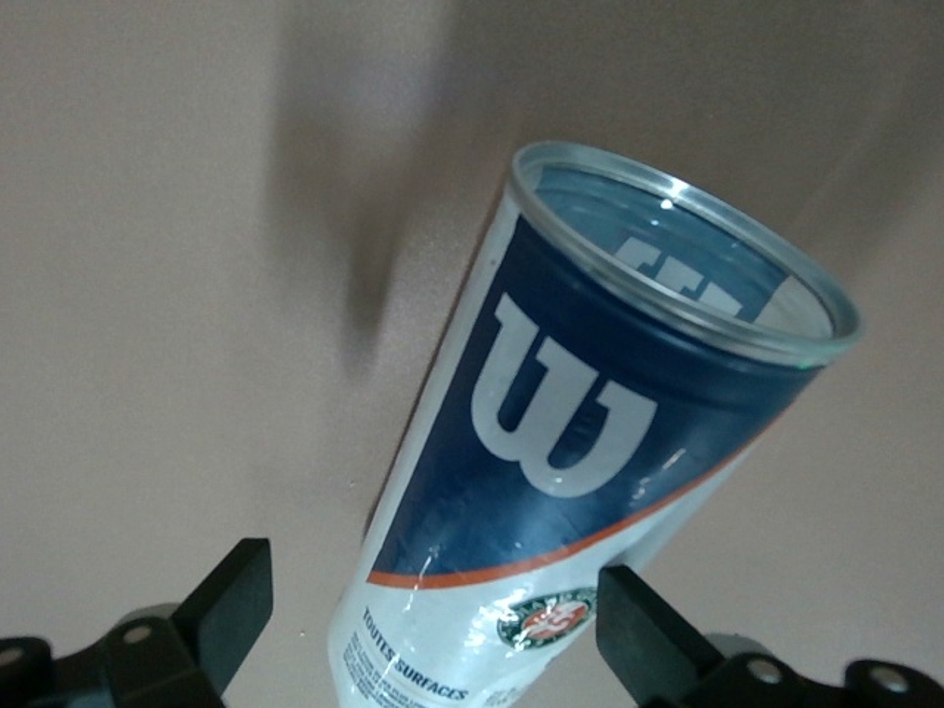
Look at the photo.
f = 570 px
to reach the can near (637, 328) do the jaws go right? Write 1 for yes and 0 for no. 1
How far away from the viewer does the can near (637, 328) sit? No need to be exact. Don't use digits. Nine centimetres
Teleop check: in the wrist view, should I jog up or down to line up with the can near (637, 328), and how far? No need to be exact. Don't use digits. Up seven centimetres
